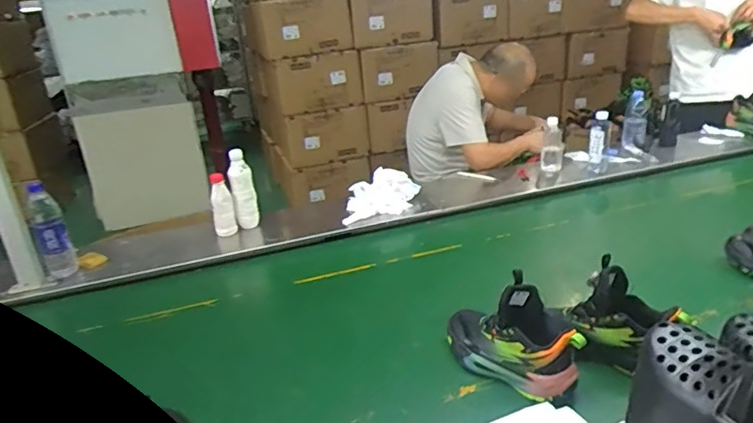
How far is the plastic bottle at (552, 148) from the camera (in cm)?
164.3
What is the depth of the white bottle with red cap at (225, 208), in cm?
135.6
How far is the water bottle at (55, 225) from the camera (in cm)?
116.8
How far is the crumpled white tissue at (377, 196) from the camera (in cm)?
145.0
